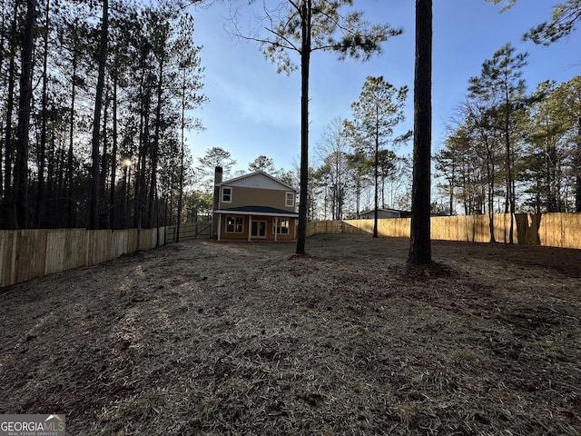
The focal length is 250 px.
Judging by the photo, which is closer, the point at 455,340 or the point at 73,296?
the point at 455,340

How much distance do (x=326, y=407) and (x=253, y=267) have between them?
4.85m

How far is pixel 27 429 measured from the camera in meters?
1.85

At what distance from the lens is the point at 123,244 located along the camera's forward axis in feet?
34.8

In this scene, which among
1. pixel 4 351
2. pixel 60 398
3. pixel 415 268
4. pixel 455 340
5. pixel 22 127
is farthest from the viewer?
pixel 22 127

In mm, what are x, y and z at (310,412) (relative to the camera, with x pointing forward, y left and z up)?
(1664, -130, -1300)

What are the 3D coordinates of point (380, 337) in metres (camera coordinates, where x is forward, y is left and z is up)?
(2.58, -0.93, -1.23)

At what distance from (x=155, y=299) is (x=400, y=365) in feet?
12.9

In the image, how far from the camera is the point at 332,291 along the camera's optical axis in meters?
4.11

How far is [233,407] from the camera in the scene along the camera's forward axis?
1.74 metres

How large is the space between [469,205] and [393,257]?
13957 mm

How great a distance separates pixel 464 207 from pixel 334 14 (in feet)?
68.6

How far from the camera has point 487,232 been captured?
14.4 m

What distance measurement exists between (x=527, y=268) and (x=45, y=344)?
8.38 m

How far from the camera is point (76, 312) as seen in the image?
4047 mm

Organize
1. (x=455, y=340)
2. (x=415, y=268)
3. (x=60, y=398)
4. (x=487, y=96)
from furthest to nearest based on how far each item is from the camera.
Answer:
(x=487, y=96) → (x=415, y=268) → (x=455, y=340) → (x=60, y=398)

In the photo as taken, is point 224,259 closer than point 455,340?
No

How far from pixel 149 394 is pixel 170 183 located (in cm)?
2220

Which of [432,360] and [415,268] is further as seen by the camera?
[415,268]

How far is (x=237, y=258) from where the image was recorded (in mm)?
8445

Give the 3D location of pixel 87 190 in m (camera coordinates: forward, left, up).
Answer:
(20.05, 16.32, 2.23)

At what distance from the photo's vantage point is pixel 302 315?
10.6ft

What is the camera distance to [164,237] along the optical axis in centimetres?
1623
